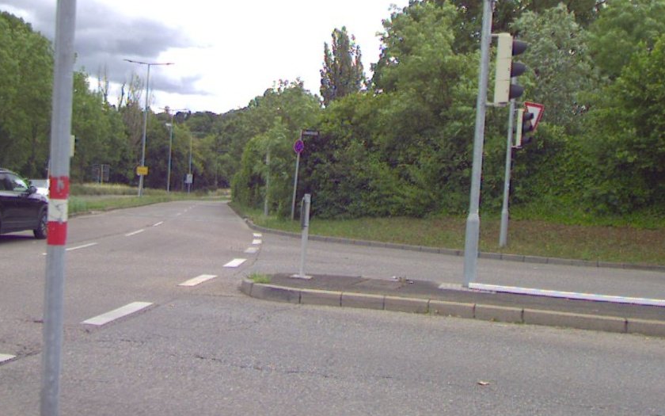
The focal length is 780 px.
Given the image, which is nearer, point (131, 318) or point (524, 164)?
point (131, 318)

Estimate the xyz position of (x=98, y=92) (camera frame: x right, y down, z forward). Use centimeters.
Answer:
(-2396, -1134, 7706)

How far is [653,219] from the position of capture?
19881mm

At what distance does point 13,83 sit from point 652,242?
4396cm

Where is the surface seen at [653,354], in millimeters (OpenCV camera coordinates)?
(2812, 1249, 7468)

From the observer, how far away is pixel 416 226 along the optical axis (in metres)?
21.4

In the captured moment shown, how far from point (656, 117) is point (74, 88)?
185ft

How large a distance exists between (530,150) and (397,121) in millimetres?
4143

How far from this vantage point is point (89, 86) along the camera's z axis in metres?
76.7

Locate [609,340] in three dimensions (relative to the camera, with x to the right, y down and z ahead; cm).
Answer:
(261, 121, 800)

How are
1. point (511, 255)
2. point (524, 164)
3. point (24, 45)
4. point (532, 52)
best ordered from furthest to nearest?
point (24, 45)
point (532, 52)
point (524, 164)
point (511, 255)

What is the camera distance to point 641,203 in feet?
67.1

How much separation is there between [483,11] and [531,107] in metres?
10.0

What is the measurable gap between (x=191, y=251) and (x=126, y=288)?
18.7 ft

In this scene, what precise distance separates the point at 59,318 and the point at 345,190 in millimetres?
16637

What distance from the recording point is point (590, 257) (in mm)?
18015

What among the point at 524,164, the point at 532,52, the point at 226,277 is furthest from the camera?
the point at 532,52

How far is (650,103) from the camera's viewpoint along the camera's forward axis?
751 inches

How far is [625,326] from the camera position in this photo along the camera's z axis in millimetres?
8576

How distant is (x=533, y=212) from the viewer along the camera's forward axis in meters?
21.1

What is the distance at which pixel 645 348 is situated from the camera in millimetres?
7710

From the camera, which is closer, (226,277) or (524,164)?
(226,277)
